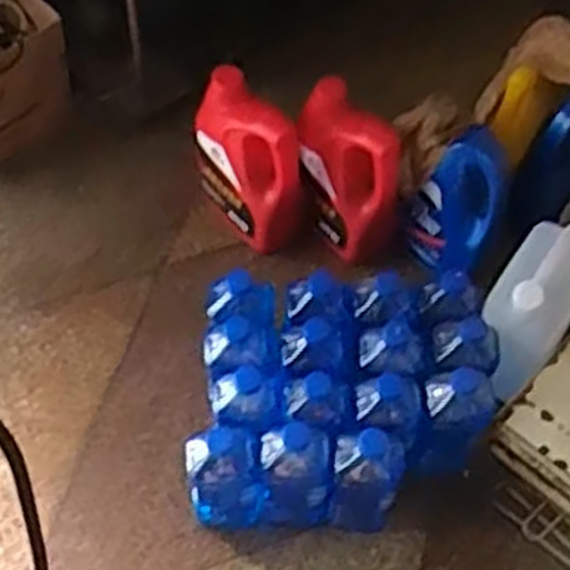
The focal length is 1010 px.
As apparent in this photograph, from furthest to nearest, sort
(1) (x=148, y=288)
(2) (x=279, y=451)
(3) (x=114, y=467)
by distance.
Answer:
(1) (x=148, y=288)
(3) (x=114, y=467)
(2) (x=279, y=451)

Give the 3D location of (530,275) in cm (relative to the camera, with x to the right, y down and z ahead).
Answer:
(37.0, -1.4, 152.4)

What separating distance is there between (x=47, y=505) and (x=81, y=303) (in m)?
0.41

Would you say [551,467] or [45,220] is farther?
[45,220]

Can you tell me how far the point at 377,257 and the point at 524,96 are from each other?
385mm

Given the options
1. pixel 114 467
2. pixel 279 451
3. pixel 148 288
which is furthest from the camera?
pixel 148 288

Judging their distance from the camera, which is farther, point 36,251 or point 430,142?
point 36,251

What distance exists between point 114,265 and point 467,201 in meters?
0.68

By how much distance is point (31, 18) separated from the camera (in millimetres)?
1912

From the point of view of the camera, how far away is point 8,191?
196.2cm

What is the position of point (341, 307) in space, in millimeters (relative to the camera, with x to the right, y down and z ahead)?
(88, 36, 1557)

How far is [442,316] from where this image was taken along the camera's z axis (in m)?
1.55

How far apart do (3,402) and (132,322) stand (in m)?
0.27

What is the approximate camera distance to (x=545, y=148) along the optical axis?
5.575 ft

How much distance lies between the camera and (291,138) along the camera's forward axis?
1.71 m

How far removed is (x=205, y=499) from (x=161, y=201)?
72.8cm

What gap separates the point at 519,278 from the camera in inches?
60.13

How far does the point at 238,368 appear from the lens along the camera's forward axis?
1.47 metres

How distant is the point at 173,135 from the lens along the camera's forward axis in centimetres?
207.9

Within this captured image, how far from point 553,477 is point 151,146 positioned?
106.5 centimetres

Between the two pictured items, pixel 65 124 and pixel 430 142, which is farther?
pixel 65 124

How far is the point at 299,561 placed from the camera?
1.55 meters

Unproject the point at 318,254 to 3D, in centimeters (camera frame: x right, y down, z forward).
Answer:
(6.1, -5.4, 185.6)
